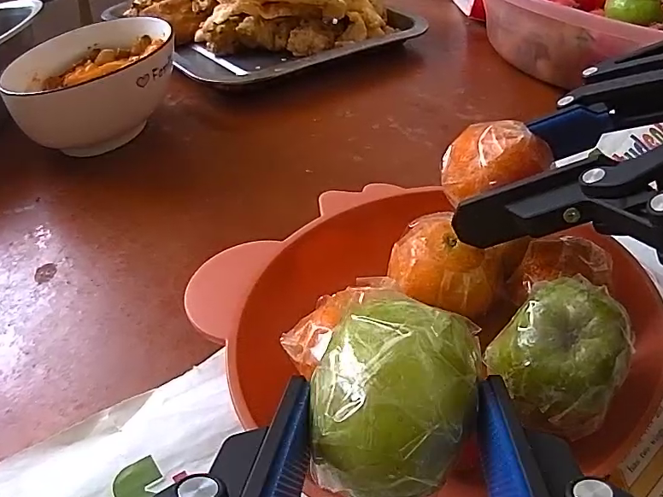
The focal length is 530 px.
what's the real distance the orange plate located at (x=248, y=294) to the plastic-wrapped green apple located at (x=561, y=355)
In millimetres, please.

100

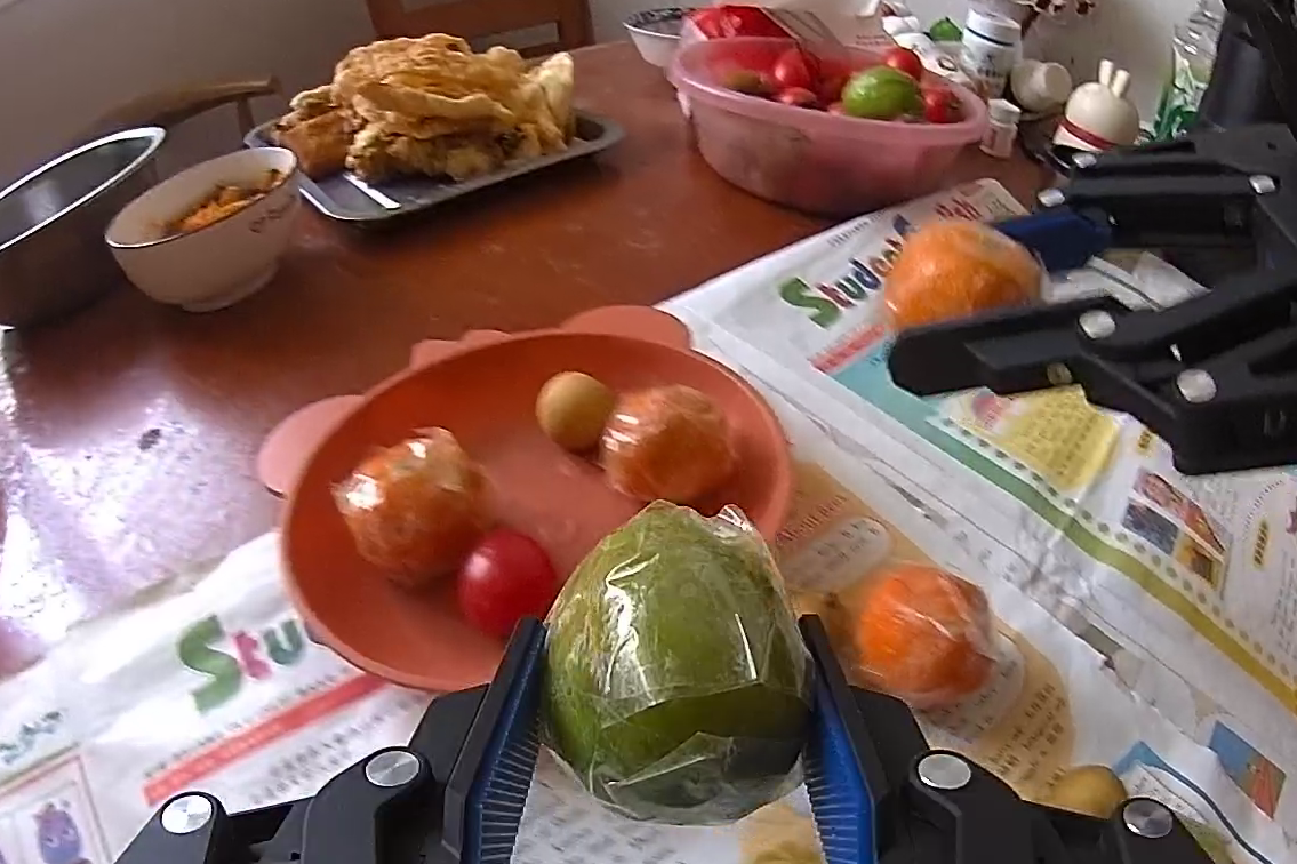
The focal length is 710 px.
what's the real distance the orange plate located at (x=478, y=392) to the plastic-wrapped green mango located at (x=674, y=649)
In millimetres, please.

178

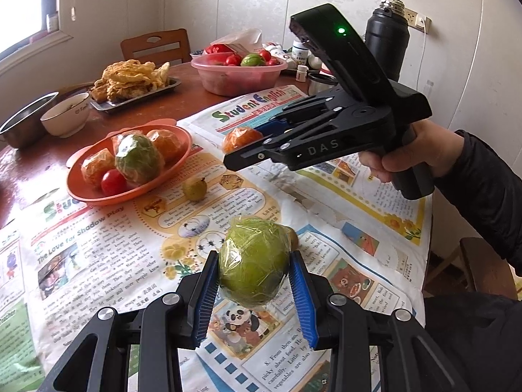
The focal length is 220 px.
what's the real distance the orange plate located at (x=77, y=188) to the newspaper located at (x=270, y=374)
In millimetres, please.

247

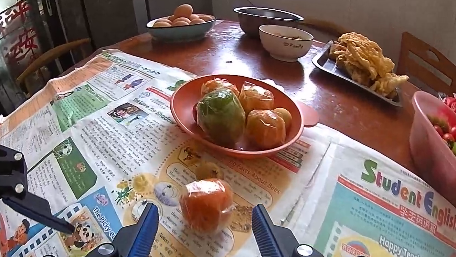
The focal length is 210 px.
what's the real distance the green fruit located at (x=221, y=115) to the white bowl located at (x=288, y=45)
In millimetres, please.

263

